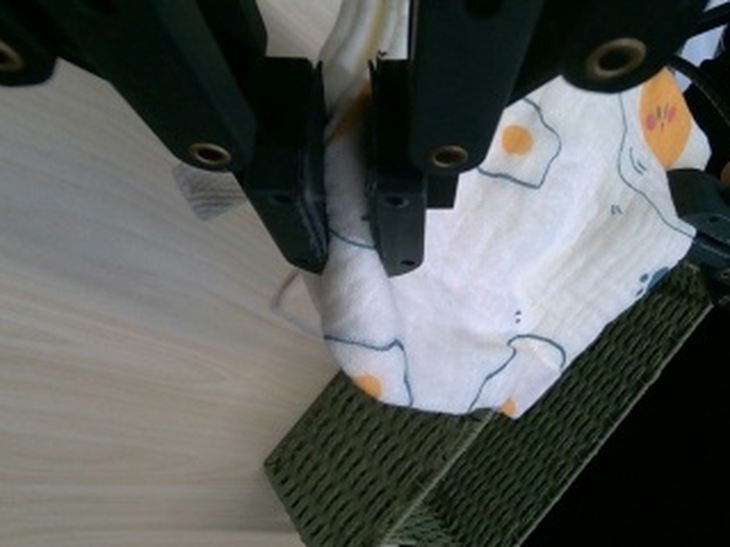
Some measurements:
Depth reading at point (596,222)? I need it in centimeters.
That's 16.1 cm.
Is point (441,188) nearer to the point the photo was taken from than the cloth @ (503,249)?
yes
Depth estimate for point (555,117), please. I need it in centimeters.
About 13.1 cm.
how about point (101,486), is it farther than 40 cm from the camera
no
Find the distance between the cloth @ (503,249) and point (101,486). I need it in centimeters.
It comes to 31.3 cm.
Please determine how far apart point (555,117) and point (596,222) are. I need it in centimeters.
I get 4.7 cm.
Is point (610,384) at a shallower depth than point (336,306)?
no
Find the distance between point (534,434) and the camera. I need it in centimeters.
It's roughly 52.7 cm from the lens.
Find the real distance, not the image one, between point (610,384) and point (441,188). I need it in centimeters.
Roughly 49.9 cm in a straight line.
